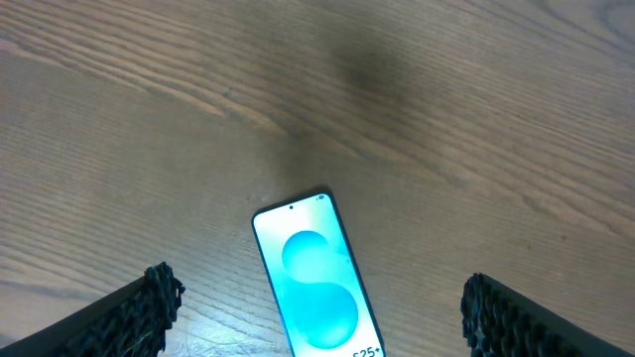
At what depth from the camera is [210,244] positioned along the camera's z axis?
0.935ft

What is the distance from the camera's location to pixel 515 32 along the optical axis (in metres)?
0.349

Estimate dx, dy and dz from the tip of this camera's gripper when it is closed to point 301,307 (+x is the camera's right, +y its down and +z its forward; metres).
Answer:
(-0.015, 0.077, 0.180)

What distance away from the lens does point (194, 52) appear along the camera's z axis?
1.028 feet

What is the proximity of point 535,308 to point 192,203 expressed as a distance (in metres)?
0.272

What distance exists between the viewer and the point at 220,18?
1.055ft

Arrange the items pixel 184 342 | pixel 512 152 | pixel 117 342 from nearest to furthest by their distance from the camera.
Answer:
pixel 117 342 → pixel 184 342 → pixel 512 152

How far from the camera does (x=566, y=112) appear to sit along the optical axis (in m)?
0.338

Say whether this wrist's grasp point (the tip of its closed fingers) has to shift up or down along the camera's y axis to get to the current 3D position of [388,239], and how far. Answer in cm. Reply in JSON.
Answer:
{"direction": "down", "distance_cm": 2.3}

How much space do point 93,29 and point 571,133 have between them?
0.494 m

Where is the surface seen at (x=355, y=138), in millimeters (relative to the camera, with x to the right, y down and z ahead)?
(35, -39, 313)

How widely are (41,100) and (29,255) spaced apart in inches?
5.47

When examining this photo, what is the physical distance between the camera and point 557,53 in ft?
1.146

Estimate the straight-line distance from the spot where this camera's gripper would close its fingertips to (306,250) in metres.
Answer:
0.190

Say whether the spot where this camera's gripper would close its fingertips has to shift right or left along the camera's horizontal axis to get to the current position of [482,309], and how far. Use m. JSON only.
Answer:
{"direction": "right", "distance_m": 0.047}

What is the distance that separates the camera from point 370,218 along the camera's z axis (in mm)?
301

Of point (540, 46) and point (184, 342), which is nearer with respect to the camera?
point (184, 342)

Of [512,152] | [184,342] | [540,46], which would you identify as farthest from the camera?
[540,46]

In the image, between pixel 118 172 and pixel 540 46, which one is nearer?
pixel 118 172

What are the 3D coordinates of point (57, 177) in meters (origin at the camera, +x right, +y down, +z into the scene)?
(-0.233, -0.002, 0.283)

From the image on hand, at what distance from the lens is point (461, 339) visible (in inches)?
11.44

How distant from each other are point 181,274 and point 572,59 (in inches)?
18.03

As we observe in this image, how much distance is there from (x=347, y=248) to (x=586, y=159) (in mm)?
269

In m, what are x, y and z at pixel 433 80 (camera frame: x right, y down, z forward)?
(0.116, -0.101, 0.330)

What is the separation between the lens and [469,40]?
34.2 cm

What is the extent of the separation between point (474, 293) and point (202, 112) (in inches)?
10.93
